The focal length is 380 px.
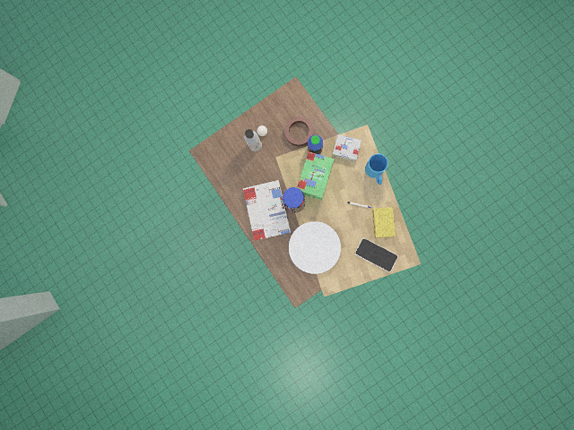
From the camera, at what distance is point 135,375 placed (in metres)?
2.06

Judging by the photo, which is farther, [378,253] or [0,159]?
[0,159]

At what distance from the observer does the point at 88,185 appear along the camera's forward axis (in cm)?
219.0

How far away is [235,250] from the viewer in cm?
209.2

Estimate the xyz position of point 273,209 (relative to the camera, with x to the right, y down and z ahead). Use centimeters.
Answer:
(-5.2, -2.2, 143.0)

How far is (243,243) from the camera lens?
6.867 feet

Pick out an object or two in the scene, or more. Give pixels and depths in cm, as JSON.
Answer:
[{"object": "sponge", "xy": [384, 222], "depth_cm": 138.9}, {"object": "plate", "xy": [314, 247], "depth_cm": 142.3}, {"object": "mug", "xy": [378, 166], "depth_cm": 143.6}, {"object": "bottle", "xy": [253, 140], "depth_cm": 136.1}]

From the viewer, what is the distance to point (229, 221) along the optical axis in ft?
6.92

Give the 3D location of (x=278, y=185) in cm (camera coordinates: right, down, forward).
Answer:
(-3.2, -11.0, 143.8)

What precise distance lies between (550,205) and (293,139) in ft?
4.85

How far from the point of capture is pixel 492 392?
1.93 meters

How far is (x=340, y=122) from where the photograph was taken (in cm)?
212.2

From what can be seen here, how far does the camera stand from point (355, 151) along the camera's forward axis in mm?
1423

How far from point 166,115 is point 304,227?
125.3cm

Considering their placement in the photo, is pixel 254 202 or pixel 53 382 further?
pixel 53 382

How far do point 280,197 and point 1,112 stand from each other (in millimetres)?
1893

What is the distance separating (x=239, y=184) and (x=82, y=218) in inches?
47.75

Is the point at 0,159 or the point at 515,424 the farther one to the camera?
the point at 0,159
